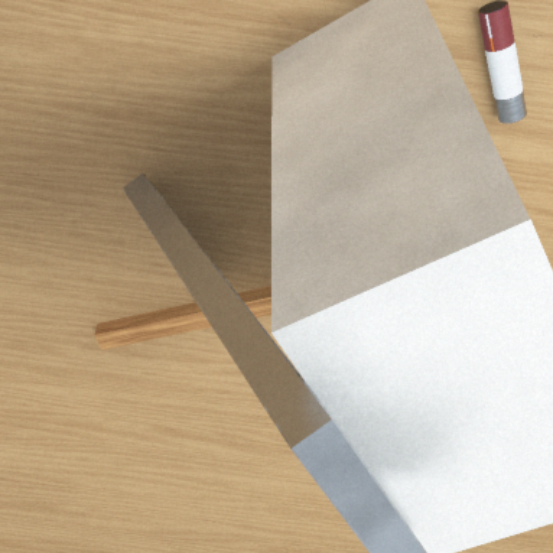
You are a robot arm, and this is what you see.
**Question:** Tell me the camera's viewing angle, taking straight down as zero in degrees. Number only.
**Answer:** 34

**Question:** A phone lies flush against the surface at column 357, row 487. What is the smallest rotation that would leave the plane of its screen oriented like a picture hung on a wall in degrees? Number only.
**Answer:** 68

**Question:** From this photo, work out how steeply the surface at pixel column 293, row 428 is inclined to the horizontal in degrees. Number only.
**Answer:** 90

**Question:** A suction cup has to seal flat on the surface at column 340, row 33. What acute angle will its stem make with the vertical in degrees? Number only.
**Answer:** 90

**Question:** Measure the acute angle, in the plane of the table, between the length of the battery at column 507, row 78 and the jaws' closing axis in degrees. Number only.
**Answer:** 67

